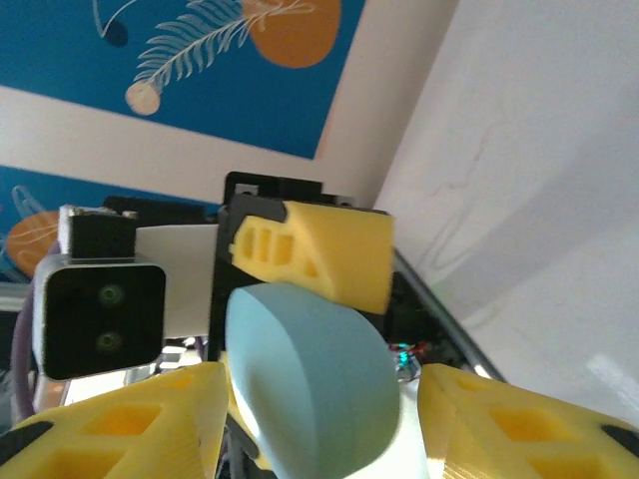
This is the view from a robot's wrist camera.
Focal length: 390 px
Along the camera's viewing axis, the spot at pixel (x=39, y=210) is 66.0 centimeters out.
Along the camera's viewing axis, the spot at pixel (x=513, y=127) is 48.2 centimeters out.
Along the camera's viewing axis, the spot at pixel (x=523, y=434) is 7.1 centimeters out.
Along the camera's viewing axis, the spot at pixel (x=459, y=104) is 57.9 centimeters out.
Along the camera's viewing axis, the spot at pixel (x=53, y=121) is 60.0 centimeters out.
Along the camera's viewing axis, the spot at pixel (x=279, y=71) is 65.2 centimeters out.
